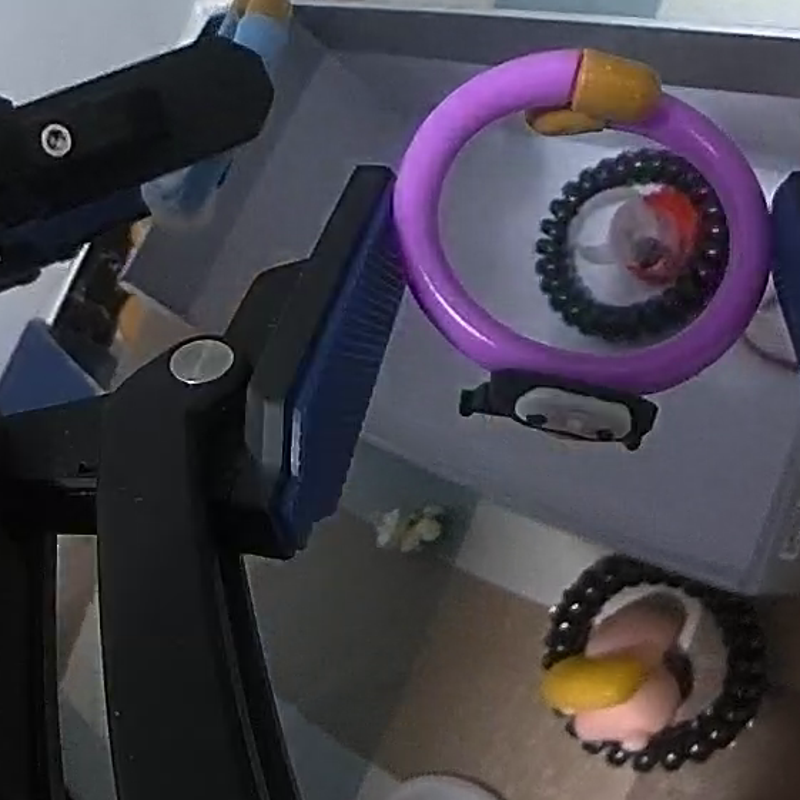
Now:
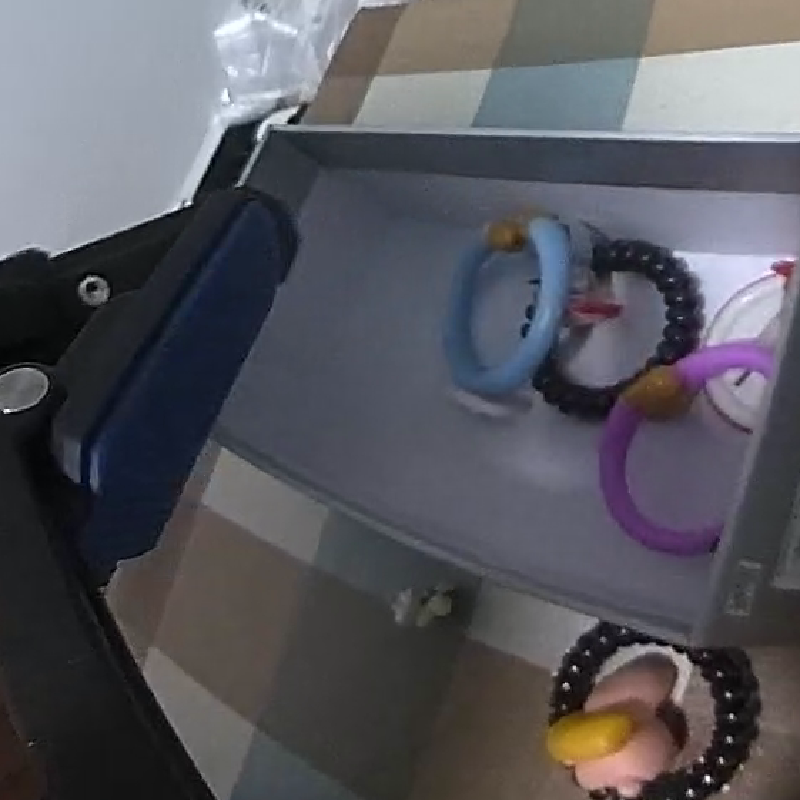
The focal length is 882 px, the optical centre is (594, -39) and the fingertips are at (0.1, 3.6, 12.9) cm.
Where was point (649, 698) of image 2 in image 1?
[655, 643]
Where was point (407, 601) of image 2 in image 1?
[392, 522]
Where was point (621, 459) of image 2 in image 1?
[647, 383]
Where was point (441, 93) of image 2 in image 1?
out of view
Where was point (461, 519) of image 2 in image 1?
[468, 438]
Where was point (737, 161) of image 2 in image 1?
out of view
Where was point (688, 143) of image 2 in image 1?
[748, 37]
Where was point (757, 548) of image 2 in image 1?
out of view
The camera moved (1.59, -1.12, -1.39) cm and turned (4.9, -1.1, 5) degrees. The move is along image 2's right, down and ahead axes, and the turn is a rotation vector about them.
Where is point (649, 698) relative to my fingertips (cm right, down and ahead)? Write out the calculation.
Same point in image 1: (655, 643)
Lens distortion: too large to triangulate
Depth ~ 13.9 cm
Right of the camera ~ 1.2 cm
Down from the camera ~ 15.8 cm
Offset = (right, down, depth) - fingertips = (1.2, 15.8, 13.9) - (0.1, 3.6, 12.9) = (1.1, 12.2, 1.0) cm
Would closing now pinch that exact spot? no
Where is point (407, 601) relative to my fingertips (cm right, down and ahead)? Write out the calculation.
Same point in image 1: (392, 522)
Lens distortion: too large to triangulate
Depth ~ 18.1 cm
Right of the camera ~ -4.9 cm
Down from the camera ~ 16.7 cm
Offset = (right, down, depth) - fingertips = (-4.9, 16.7, 18.1) - (0.1, 3.6, 12.9) = (-5.0, 13.1, 5.2) cm
Would closing now pinch that exact spot? no
